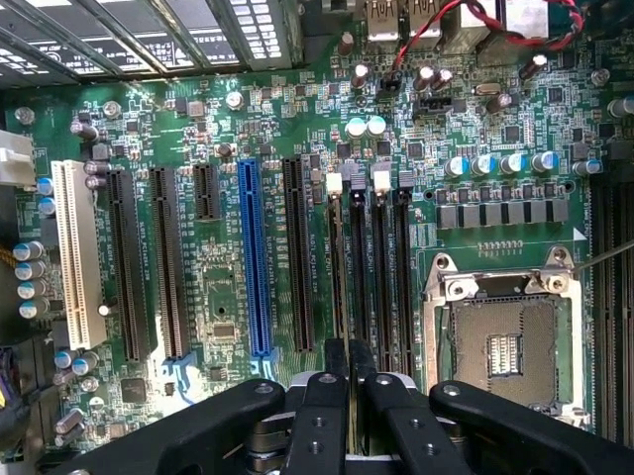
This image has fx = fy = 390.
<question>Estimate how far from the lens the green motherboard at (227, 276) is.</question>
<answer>The green motherboard at (227, 276) sits about 190 mm away.</answer>
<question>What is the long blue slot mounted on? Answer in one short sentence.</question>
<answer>The blue slot is mounted on a green circuit board.</answer>
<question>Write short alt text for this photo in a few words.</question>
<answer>Black robot gripper above a computer motherboard</answer>
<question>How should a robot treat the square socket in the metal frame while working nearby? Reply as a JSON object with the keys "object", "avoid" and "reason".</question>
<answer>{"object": "square socket in metal frame", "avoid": "touching or pressing on the exposed contacts", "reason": "the contacts are delicate and easily damaged"}</answer>
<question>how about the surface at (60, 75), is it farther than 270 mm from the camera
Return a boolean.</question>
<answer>False</answer>
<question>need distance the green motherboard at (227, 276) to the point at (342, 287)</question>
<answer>56 mm</answer>
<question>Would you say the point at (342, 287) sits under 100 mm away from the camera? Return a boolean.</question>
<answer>False</answer>
